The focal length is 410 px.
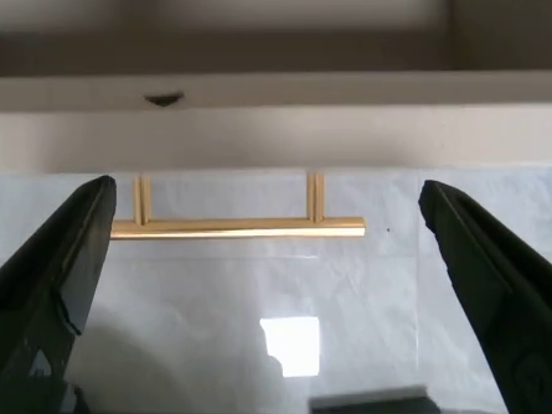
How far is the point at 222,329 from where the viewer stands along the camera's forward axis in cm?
66.7

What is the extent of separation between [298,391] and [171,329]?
0.24 metres

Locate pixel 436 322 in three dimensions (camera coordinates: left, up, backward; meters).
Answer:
(-0.263, -0.192, -0.694)

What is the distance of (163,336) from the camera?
0.66 meters

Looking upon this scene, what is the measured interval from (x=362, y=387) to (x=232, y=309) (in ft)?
0.84

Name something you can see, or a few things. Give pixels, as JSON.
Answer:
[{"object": "handle", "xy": [237, 227]}]

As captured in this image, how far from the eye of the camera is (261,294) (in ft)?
2.20

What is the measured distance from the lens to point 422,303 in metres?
0.69

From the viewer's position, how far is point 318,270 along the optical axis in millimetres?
689

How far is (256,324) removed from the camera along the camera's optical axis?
671 millimetres

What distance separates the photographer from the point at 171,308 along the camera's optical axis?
66.0cm

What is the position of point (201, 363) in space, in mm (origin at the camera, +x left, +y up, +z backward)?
(125, -262, -667)

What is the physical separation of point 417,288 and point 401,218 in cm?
11.8

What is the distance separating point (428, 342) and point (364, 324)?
0.11 m

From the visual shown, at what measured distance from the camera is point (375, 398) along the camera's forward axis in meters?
0.70
